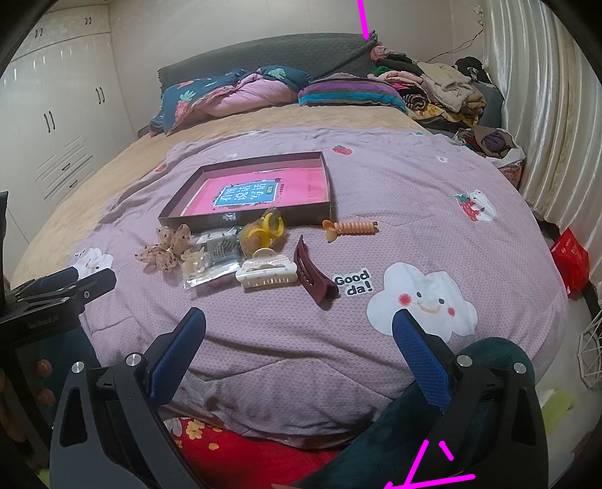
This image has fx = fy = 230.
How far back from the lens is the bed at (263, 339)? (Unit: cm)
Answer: Maybe 23.5 centimetres.
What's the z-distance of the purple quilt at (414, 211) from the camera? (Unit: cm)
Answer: Somewhere near 35.6 centimetres.
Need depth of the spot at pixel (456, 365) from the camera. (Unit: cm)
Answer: That's 6.0 centimetres.
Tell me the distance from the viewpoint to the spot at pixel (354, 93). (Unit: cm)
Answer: 106.5 centimetres or so.
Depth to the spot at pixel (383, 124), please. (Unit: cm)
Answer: It's about 79.3 centimetres away.
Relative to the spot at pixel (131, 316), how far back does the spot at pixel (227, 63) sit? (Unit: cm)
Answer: 131.8 centimetres, approximately.
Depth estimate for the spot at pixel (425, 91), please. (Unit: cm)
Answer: It's 124.1 centimetres away.
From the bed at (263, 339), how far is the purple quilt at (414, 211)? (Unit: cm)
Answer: About 30.9 centimetres, straight-line.
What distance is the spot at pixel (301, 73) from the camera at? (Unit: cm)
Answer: Depth: 117.9 centimetres.
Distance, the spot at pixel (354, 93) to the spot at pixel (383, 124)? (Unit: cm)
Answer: About 45.8 centimetres.
